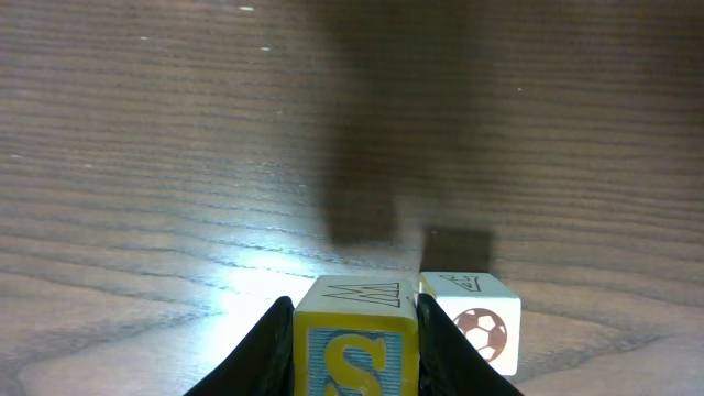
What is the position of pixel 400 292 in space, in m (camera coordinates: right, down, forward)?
(0.014, 0.026, 0.097)

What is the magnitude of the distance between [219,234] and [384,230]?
0.071 m

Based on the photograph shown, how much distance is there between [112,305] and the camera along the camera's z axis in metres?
0.155

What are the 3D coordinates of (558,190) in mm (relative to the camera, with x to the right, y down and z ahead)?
(89, -2, 151)

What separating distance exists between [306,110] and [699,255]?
18.0cm

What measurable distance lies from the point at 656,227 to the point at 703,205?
0.070 ft

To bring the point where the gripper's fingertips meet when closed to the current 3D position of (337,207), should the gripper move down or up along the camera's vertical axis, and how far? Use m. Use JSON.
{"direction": "up", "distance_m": 0.030}

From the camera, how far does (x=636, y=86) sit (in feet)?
0.485

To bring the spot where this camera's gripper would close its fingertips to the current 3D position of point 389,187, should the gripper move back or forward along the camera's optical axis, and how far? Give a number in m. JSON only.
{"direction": "forward", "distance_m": 0.056}

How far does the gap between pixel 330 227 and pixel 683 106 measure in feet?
0.514

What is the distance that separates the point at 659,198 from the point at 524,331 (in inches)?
3.20

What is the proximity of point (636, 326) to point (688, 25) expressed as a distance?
128 millimetres

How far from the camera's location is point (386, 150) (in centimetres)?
15.0

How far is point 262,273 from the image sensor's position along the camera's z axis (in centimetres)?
15.4

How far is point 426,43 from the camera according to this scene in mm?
147

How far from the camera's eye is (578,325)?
15.6 centimetres

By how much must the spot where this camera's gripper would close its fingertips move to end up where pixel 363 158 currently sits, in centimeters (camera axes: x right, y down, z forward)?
(0.6, -5.1, 5.5)

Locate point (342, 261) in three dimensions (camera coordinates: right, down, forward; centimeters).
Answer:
(-0.3, 2.8, 15.3)

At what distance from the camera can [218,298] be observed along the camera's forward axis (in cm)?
15.5

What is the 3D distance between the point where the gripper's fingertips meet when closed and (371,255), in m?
0.060

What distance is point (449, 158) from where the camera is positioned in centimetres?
15.0

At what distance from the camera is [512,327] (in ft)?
0.407
